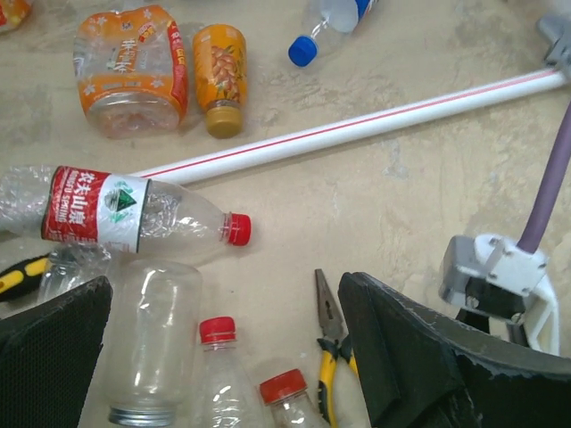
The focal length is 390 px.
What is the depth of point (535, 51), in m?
0.51
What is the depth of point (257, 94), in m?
0.47
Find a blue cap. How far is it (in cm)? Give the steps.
Position in the image: (303, 49)
Edge pixels: (292, 61), (312, 41)
Span in the image = √((312 − 292)² + (61 − 41)²) = 28 px
Real span ≈ 3.1 cm
Distance = focal length × real span / span in the image = 390 × 3.1 / 28 = 43.2 cm
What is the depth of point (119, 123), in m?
0.41
